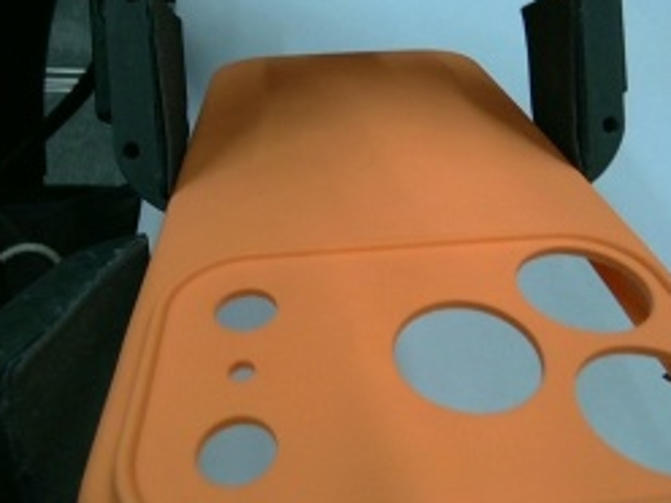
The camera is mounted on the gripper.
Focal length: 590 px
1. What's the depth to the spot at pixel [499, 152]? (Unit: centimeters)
Looks like 11.1 cm.
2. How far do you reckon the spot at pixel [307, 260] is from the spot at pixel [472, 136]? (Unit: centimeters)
5.1 cm
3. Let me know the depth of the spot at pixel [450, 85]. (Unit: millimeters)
139 mm, roughly.
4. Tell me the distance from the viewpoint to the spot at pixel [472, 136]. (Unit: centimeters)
Approximately 11.7 cm.
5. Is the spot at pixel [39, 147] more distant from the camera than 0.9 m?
no
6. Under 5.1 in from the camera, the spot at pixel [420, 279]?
yes
